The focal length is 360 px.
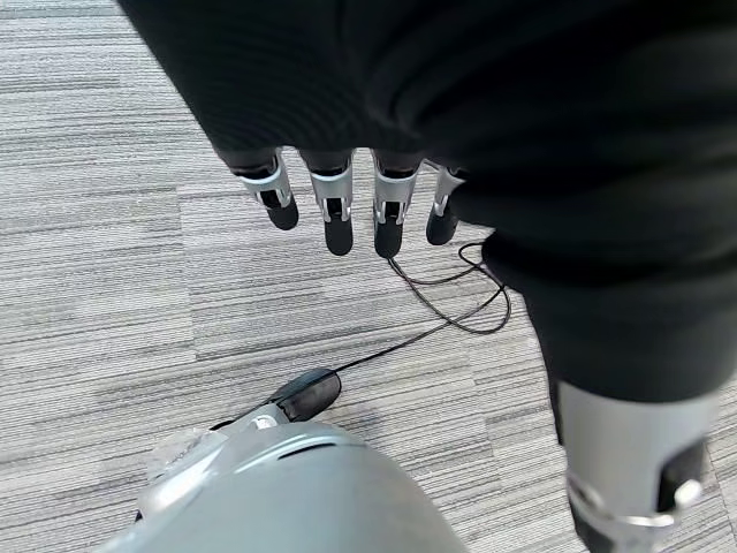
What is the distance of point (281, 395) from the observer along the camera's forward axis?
57.8cm

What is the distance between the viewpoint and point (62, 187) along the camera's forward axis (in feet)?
1.972

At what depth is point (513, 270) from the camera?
0.070 meters

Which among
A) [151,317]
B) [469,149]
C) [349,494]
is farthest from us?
[151,317]

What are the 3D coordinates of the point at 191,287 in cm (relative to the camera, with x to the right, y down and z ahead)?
(-30.9, -1.7, 60.7)

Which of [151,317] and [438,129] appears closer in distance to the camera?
[438,129]

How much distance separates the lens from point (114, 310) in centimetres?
58.2

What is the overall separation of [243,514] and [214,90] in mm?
192

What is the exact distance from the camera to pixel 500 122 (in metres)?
0.054

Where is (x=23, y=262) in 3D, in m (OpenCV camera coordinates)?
(-0.560, -0.057, 0.573)

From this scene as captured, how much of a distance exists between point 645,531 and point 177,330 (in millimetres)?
638

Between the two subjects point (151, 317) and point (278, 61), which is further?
point (151, 317)

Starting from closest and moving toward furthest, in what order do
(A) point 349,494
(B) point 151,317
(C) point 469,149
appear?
1. (C) point 469,149
2. (A) point 349,494
3. (B) point 151,317

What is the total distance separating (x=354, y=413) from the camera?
2.002 feet

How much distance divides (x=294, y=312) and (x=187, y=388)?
0.205 metres

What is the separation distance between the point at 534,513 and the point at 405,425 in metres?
0.295

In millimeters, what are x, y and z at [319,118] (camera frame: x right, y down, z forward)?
(-12, -38, 77)

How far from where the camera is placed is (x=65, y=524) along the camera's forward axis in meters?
0.526

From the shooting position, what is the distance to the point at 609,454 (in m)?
0.075

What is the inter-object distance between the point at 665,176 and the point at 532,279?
0.024 metres

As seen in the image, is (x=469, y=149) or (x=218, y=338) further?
(x=218, y=338)

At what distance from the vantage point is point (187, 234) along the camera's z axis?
620mm
